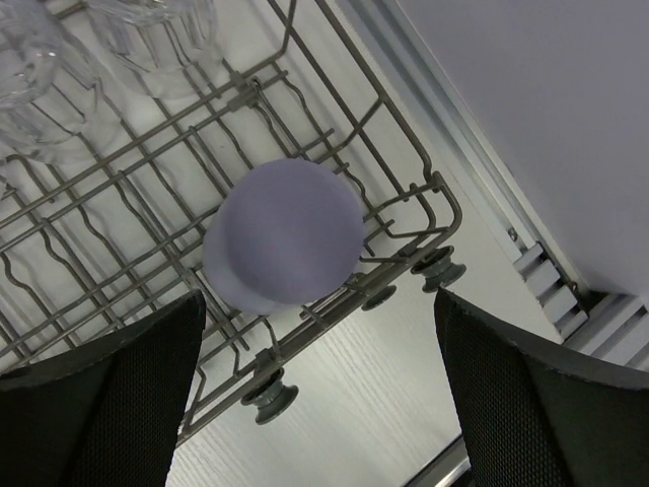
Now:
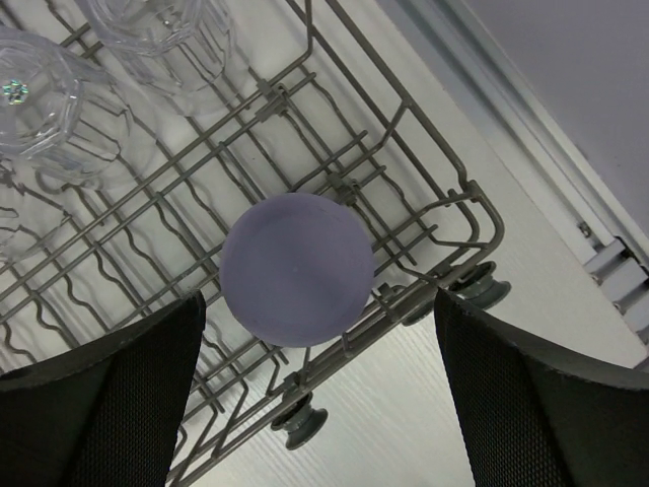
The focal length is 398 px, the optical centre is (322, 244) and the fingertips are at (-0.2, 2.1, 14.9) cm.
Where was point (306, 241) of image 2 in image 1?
[306, 204]
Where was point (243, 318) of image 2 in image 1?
[244, 275]
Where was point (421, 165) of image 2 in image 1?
[384, 162]
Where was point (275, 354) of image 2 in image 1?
[235, 341]
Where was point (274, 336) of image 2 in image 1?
[273, 295]
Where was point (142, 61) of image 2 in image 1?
[126, 29]
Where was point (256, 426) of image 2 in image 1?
[226, 402]
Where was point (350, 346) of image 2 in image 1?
[324, 319]
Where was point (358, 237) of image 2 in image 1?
[353, 204]
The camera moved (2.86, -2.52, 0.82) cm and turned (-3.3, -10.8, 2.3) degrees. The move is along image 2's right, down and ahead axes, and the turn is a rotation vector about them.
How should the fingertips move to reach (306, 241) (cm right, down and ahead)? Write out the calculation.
Match in image 1: (306, 204)
Lens distortion: small
With the camera's turn undone = (306, 204) rotated by (3.3, 10.8, -2.3) degrees = (380, 179)
Parallax in x = 380 - 306 = 74 px
Pixels from centre = 380 - 322 = 58 px
Depth = (focal length · move right - pixels from centre · move ahead) / parallax = (398 · 2.86 - 58 · 0.82) / 74 = (1138.28 - 47.56) / 74 = 1090.72 / 74 = 14.7 cm
Right of the camera = (x - centre x) · depth / focal length = (306 - 322) · 14.7 / 398 = -0.6 cm
Down from the camera = (y - centre y) · depth / focal length = (241 - 244) · 14.7 / 398 = -0.1 cm
From the fingertips = (right, down, depth) - fingertips = (-0.6, -0.1, 14.7) - (-0.2, 2.1, 14.9) = (-0.4, -2.2, -0.2) cm
Would the fingertips close on that exact spot? no
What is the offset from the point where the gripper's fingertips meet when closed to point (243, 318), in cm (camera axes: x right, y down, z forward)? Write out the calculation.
Match in image 1: (244, 275)
Lens distortion: small
With the camera's turn undone = (244, 275) rotated by (3.3, 10.8, -2.3) degrees = (321, 253)
Parallax in x = 321 - 243 = 78 px
Pixels from centre = 321 - 322 = -1 px
Depth = (focal length · move right - pixels from centre · move ahead) / parallax = (398 · 2.86 - (-1) · 0.82) / 78 = (1138.28 - (-0.82)) / 78 = 1139.1 / 78 = 14.6 cm
Right of the camera = (x - centre x) · depth / focal length = (243 - 322) · 14.6 / 398 = -2.9 cm
Down from the camera = (y - centre y) · depth / focal length = (318 - 244) · 14.6 / 398 = 2.7 cm
From the fingertips = (right, down, depth) - fingertips = (-2.9, 2.7, 14.6) - (-0.2, 2.1, 14.9) = (-2.7, 0.6, -0.3) cm
Would the fingertips close on that exact spot? maybe
